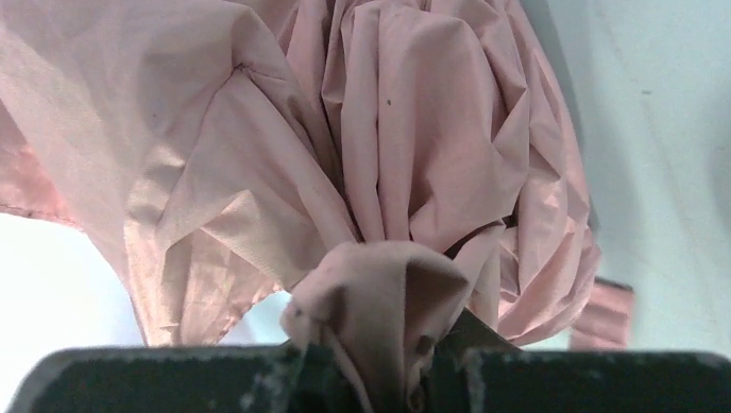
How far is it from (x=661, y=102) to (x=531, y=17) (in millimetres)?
66

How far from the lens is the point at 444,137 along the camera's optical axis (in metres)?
0.12

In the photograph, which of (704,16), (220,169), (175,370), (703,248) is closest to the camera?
(175,370)

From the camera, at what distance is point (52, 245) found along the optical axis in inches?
26.10

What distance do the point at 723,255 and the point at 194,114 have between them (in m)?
0.20

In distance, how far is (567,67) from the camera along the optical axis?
193 mm

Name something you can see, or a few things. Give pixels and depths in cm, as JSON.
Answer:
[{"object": "pink fabric", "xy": [392, 116], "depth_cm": 12.2}]

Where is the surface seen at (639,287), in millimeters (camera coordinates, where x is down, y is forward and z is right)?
(38, 207, 131)

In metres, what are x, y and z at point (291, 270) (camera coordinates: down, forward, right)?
(0.016, 0.118, -0.019)

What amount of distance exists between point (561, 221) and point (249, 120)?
10.6cm

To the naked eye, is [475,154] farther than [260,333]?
No

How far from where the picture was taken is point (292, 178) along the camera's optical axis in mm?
119

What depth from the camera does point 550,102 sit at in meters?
0.16

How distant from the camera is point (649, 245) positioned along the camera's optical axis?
0.641ft

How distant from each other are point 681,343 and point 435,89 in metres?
0.18

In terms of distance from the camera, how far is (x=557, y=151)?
0.15m

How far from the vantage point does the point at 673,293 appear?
0.642 feet

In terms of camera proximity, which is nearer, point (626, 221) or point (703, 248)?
point (703, 248)
